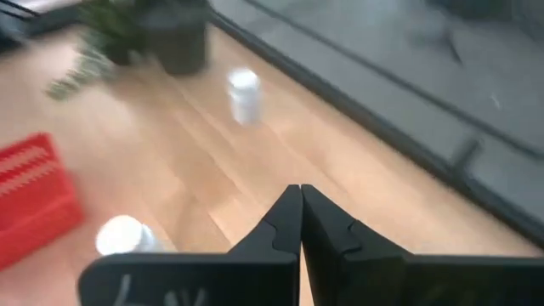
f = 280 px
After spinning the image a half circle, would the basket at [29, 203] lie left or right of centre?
right
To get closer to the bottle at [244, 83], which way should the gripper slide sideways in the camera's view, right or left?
left
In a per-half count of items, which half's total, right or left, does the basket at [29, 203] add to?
left
